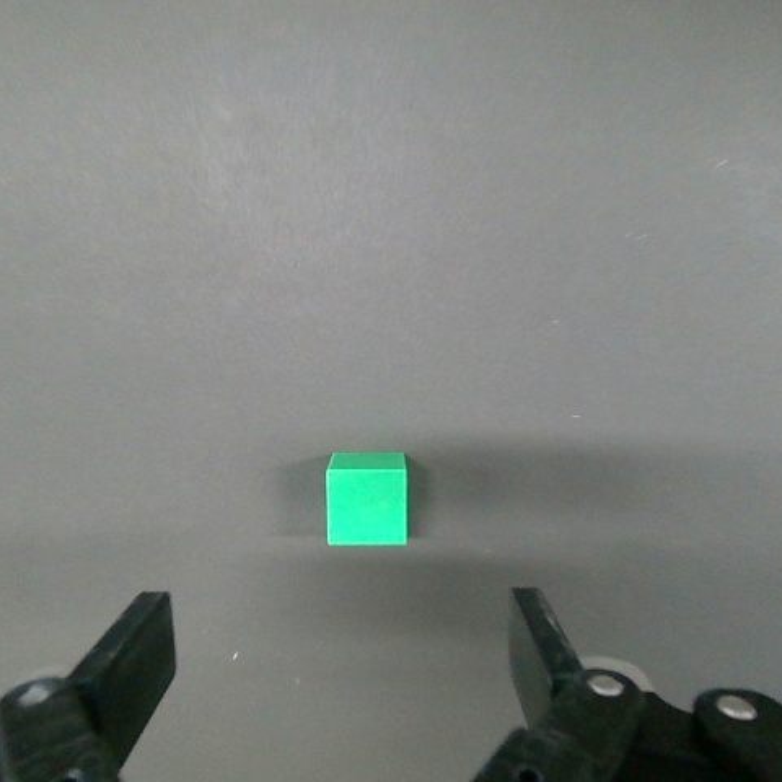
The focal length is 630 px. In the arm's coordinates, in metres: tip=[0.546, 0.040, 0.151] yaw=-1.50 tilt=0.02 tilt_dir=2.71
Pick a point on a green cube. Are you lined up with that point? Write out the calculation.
Green cube: pixel (365, 481)
Going straight down, the gripper lands at: (361, 515)
Gap right in the picture: about 0.002 m
Gap up in the picture: about 0.015 m
Picture right, in the arm's axes = (cos(yaw), sin(yaw)) = (cos(-1.50), sin(-1.50)) = (0.071, -0.997)
Picture up, in the arm's axes = (-sin(yaw), cos(yaw)) = (0.997, 0.071)
Move = gap right * picture right + gap up * picture up = 0.002 * (0.071, -0.997) + 0.015 * (0.997, 0.071) = (0.015, -0.001) m
Target = tip + move = (0.546, 0.040) + (0.015, -0.001) = (0.561, 0.039) m
Distance to move = sqrt(0.015^2 + (-0.001)^2) = 0.015 m
Lined up (within 0.02 m)? 0.015 < 0.02, so yes
